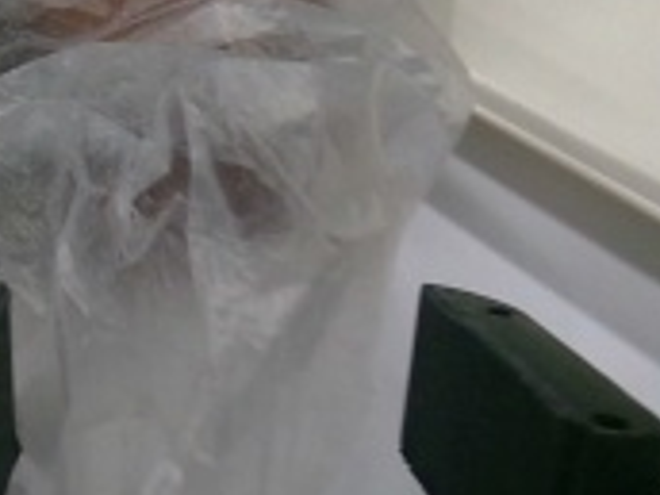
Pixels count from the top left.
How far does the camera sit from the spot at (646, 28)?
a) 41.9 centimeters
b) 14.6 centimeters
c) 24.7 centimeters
c) 24.7 centimeters
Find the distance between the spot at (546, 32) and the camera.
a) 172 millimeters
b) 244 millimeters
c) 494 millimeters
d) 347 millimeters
b) 244 millimeters
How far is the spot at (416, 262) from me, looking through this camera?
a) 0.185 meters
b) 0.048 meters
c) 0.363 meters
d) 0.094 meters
a) 0.185 meters
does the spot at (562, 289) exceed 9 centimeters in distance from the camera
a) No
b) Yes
b) Yes
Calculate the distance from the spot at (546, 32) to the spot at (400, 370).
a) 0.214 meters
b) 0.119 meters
b) 0.119 meters
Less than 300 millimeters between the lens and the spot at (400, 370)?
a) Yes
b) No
a) Yes
